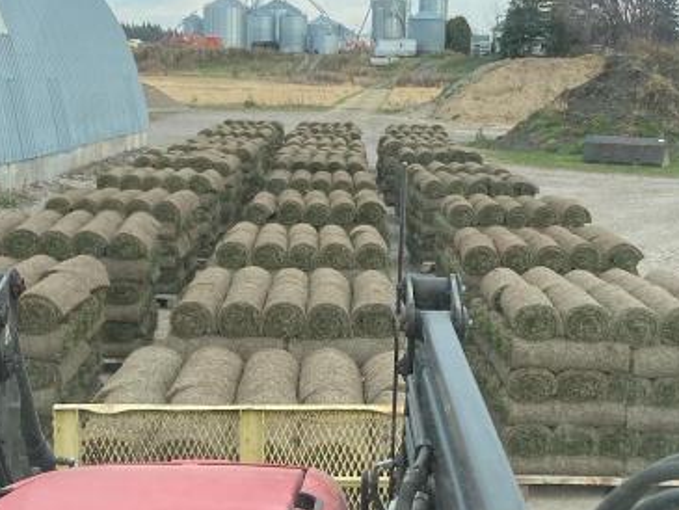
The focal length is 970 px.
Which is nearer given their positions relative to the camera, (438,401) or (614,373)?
(438,401)

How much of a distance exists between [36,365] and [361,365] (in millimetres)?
2935

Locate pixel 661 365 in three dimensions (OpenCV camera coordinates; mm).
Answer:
(2738, 942, 8243)

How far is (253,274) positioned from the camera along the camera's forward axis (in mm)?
10149

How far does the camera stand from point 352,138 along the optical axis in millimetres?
26842

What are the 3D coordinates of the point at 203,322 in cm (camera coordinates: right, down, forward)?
(-122, 61, 873)

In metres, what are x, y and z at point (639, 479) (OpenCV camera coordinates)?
(0.72, 0.54, 2.35)

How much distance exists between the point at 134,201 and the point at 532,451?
7.22 meters

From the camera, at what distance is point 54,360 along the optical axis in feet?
28.6

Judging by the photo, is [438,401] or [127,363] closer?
[438,401]

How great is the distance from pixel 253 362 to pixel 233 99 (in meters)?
69.8

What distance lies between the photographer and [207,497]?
3336mm

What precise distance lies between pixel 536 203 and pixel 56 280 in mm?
7542

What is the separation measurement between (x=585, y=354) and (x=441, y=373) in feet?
16.4

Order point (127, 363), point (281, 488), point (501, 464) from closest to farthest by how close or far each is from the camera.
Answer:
point (501, 464) < point (281, 488) < point (127, 363)

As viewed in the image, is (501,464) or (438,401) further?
(438,401)

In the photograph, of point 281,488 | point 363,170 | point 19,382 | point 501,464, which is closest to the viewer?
point 501,464

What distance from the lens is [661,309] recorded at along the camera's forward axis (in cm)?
849

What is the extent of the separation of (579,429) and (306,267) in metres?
4.27

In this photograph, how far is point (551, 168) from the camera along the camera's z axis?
37.2 m

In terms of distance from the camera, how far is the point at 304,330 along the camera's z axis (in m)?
8.81

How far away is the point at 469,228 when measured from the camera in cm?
1325

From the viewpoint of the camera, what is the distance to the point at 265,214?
14.7 meters
